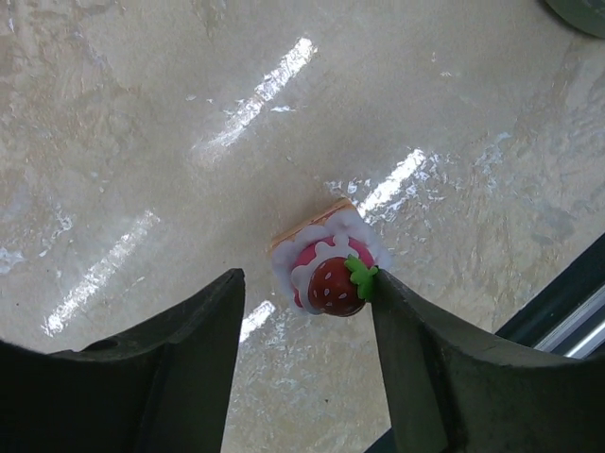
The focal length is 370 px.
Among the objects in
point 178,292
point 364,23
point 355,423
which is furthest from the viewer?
point 355,423

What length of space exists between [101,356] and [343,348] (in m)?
0.17

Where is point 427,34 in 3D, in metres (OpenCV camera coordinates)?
(0.057, -0.096, 0.178)

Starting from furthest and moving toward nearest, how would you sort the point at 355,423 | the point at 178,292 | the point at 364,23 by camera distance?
the point at 355,423
the point at 178,292
the point at 364,23

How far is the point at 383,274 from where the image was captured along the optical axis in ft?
0.44

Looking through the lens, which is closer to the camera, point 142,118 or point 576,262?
point 142,118

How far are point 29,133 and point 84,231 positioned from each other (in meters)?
0.05

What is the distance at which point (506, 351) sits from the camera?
0.07m

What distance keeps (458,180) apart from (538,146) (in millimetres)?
45

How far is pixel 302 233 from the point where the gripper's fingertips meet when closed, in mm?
21

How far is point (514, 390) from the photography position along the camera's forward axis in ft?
0.16

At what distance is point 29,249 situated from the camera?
190mm

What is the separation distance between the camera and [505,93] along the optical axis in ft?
0.61

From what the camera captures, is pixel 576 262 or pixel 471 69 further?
pixel 576 262

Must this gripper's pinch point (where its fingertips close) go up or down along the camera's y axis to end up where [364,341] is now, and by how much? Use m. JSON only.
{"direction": "down", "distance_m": 0.044}

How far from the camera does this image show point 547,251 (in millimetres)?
205

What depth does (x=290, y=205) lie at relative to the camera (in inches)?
7.55

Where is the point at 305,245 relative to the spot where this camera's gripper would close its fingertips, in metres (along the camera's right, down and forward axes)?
(0.000, -0.012, 0.008)

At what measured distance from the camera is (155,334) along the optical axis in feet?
0.27

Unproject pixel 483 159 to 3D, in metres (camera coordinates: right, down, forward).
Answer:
(0.090, -0.038, 0.192)

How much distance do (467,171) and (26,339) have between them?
0.25 metres

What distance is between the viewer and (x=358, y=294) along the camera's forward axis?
14.0 centimetres

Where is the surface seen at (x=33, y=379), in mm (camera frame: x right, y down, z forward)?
(-31, 17, 41)

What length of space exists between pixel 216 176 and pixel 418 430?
145 millimetres

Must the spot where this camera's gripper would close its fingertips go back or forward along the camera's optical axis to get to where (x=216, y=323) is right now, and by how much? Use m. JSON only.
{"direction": "back", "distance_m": 0.045}

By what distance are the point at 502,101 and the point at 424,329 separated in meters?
0.15

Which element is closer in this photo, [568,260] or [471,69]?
[471,69]
